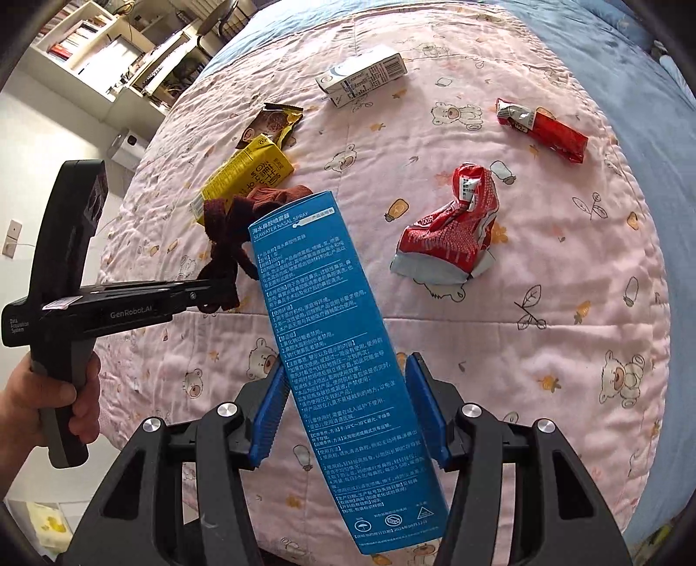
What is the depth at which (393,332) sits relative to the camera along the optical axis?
0.658 ft

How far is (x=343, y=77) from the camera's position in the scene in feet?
0.824

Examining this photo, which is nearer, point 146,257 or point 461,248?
point 461,248

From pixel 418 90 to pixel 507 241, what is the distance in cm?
21.9

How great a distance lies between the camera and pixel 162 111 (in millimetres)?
966

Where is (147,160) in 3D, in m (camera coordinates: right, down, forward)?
(-0.541, -0.360, 0.507)

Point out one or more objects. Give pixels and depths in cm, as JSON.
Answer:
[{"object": "blue nasal spray box", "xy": [339, 348], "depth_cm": 10.3}]

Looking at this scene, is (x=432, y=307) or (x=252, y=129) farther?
(x=252, y=129)

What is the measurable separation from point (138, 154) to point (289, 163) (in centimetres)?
150.0

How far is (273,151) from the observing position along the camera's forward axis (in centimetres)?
24.9

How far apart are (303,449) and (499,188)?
0.928ft

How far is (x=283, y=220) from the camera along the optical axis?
0.120 metres

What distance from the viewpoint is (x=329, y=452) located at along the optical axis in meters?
0.096

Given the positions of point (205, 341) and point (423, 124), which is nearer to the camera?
point (423, 124)

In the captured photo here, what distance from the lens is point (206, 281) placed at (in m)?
0.178

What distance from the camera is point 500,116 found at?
7.29 inches

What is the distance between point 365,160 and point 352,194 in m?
0.043

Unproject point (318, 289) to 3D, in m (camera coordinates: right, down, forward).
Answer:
(-0.012, -0.001, 0.110)
